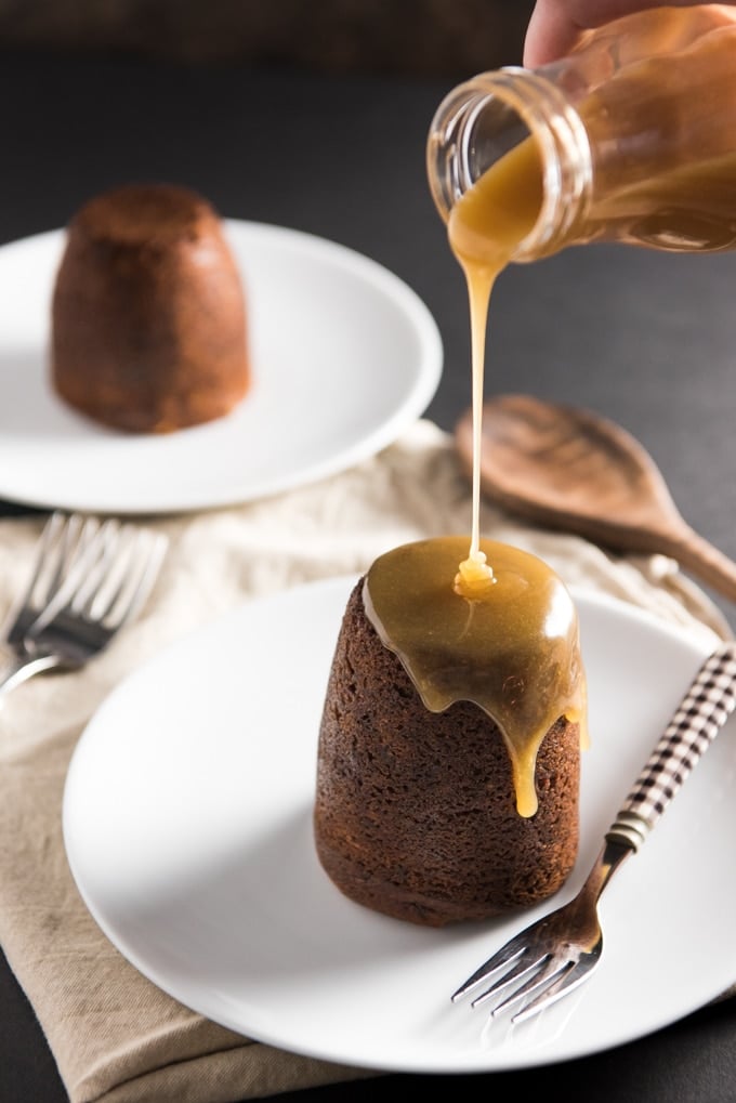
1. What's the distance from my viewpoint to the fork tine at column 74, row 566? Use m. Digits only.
0.623
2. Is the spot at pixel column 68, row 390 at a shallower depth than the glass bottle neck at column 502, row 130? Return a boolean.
False
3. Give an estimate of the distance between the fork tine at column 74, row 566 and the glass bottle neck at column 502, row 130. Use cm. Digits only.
20.2
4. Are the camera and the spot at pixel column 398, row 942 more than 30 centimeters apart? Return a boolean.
True
